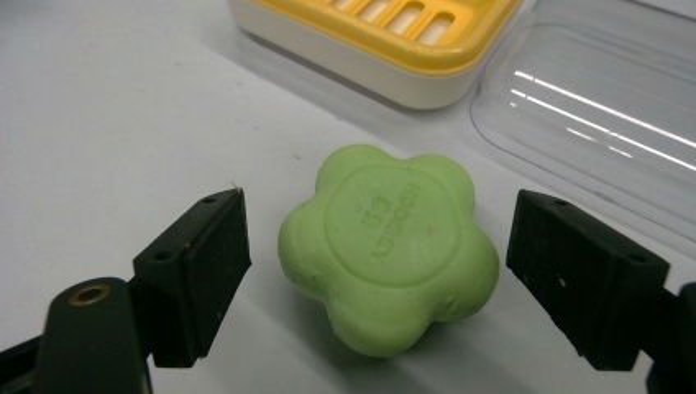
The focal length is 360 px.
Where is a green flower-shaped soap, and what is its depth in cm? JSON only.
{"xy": [391, 247], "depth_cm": 9.7}
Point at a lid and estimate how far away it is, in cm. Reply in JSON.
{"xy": [599, 99], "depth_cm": 16.6}
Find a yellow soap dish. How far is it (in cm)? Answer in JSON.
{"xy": [386, 32], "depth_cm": 13.6}
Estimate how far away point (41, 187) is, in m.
0.148
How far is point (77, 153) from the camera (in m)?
0.156
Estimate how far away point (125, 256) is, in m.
0.133
